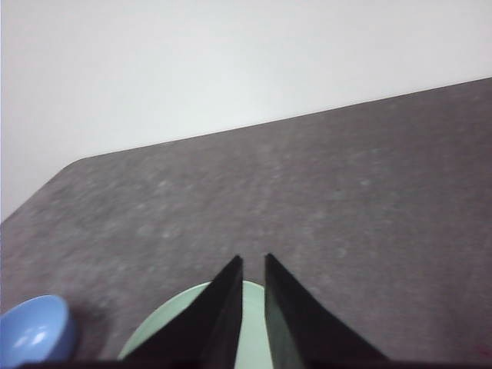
Would the gripper still be short of the green plate at (250, 323) after advancing 8 cm in the direction it points? (Y/N)
=> Y
How do I reposition the tool tip sideways and up or down so it's aimed at the green plate at (250, 323) (cm)? Digits only. Count right and down as positive.
=> (-0.3, 20.8)
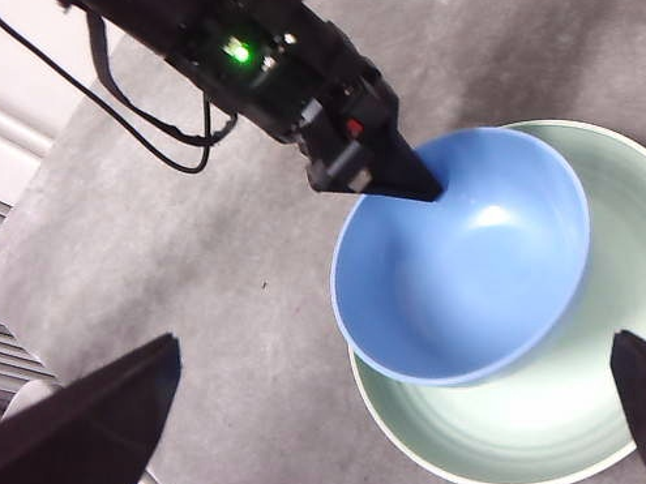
Would the gripper still be short of the bowl at (470, 257) after advancing 30 cm in the direction it points? (Y/N)
=> N
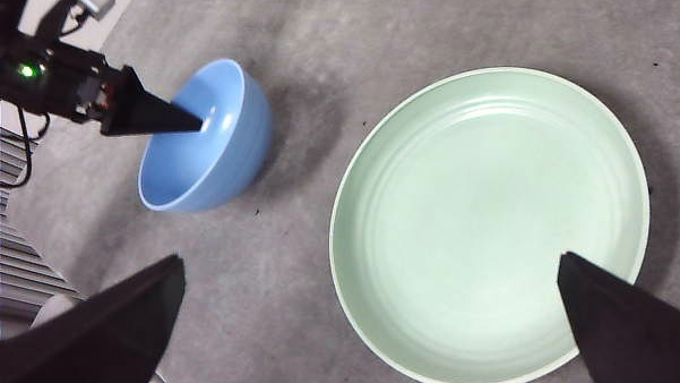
Would the gripper still be short of the plate at (492, 228) after advancing 10 cm in the direction it points? (Y/N)
=> Y
